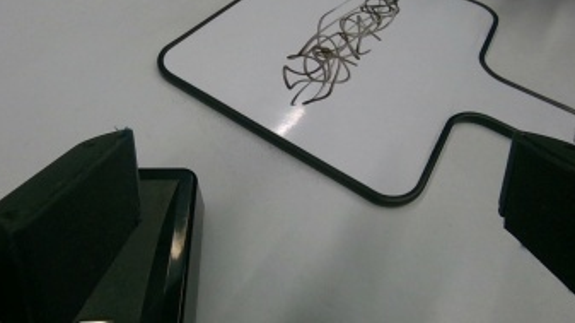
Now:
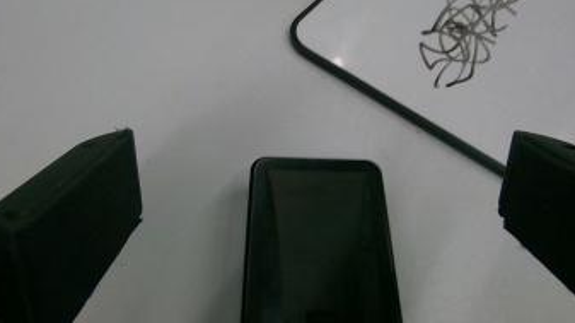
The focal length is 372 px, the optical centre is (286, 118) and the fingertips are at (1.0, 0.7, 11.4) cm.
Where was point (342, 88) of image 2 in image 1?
[201, 109]
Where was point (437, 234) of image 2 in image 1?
[272, 247]
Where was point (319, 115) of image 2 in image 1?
[173, 135]
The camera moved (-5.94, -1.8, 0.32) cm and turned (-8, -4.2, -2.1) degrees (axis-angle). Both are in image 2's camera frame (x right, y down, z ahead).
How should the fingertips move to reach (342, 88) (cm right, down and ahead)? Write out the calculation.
Same point in image 1: (201, 109)
Lens distortion: small
Without the rotation = (201, 109) rotated by (8, 4.2, 2.1) degrees = (230, 54)
Shift in x = 230 - 342 = -112 px
Pixels from centre = 230 - 286 = -56 px
Depth = (focal length * move right - pixels from centre * move ahead) / shift = (372 * (-5.94) - (-56) * 0.32) / (-112) = (-2209.68 - (-17.92)) / (-112) = -2191.76 / (-112) = 19.6 cm
Right of the camera = (x - centre x) * depth / focal length = (342 - 286) * 19.6 / 372 = 3.0 cm
Down from the camera = (y - centre y) * depth / focal length = (88 - 118) * 19.6 / 372 = -1.6 cm
Offset = (right, down, depth) - fingertips = (3.0, -1.6, 19.6) - (1.0, 0.7, 11.4) = (2.0, -2.3, 8.2) cm
Between the fingers? no
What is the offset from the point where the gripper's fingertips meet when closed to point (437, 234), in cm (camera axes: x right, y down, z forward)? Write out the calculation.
Same point in image 1: (272, 247)
Lens distortion: small
Without the rotation = (272, 247) rotated by (8, 4.2, 2.1) degrees = (296, 191)
Shift in x = 296 - 437 = -141 px
Pixels from centre = 296 - 286 = 10 px
Depth = (focal length * move right - pixels from centre * move ahead) / shift = (372 * (-5.94) - 10 * 0.32) / (-141) = (-2209.68 - 3.2) / (-141) = -2212.88 / (-141) = 15.7 cm
Right of the camera = (x - centre x) * depth / focal length = (437 - 286) * 15.7 / 372 = 6.4 cm
Down from the camera = (y - centre y) * depth / focal length = (234 - 118) * 15.7 / 372 = 4.9 cm
Offset = (right, down, depth) - fingertips = (6.4, 4.9, 15.7) - (1.0, 0.7, 11.4) = (5.4, 4.2, 4.3) cm
Between the fingers? no
